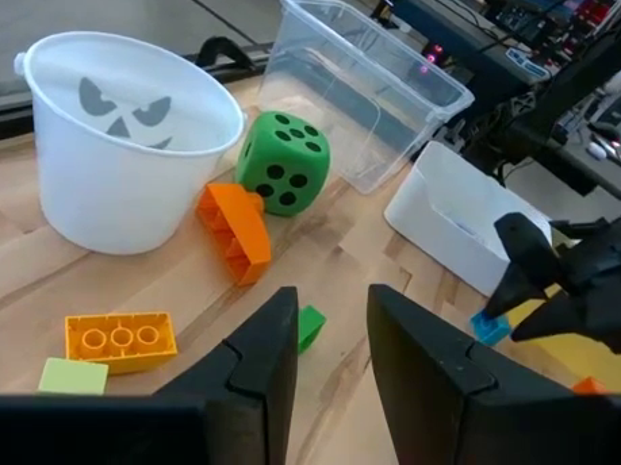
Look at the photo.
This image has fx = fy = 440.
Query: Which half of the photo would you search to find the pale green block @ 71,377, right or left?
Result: left
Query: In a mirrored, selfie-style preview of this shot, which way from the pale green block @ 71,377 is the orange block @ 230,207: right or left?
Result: left
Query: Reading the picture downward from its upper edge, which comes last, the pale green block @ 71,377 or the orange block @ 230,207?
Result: the pale green block
